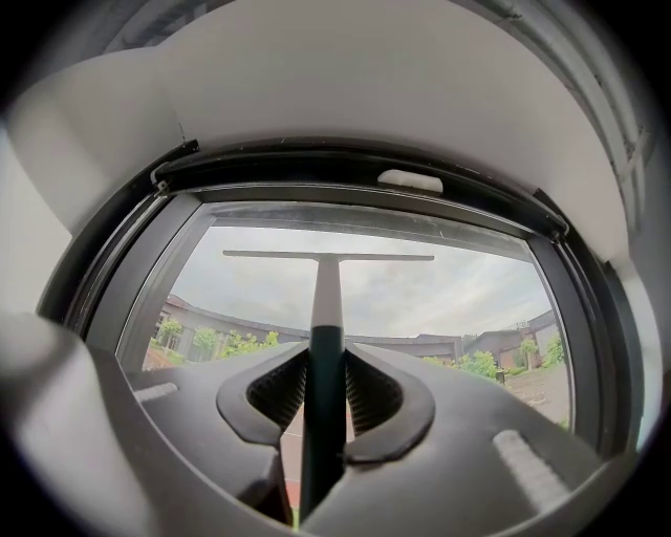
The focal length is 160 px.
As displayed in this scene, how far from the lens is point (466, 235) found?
23.8 cm

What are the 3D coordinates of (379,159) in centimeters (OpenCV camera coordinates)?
(5.2, -11.5, 15.1)

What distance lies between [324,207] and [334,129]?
0.15 m

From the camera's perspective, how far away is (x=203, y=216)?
0.25 meters

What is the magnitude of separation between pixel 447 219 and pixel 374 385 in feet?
0.99

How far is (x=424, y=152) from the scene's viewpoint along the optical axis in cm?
15.3

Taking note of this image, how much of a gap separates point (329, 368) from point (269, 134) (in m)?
0.37

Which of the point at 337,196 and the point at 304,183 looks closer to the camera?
the point at 304,183

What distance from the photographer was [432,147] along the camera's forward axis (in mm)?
228

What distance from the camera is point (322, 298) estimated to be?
0.365 feet

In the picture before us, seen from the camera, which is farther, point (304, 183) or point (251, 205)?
point (251, 205)

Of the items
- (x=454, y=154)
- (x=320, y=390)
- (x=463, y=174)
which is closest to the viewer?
(x=320, y=390)

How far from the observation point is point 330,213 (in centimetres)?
25.6

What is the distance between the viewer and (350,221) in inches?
9.80

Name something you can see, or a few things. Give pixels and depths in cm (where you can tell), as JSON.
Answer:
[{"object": "window glass", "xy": [441, 294]}, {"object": "squeegee", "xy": [327, 298], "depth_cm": 11.1}]

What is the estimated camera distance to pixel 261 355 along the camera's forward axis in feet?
0.25

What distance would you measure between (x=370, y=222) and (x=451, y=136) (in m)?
0.23

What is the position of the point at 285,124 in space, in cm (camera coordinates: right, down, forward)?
(-8.2, -25.5, 22.6)
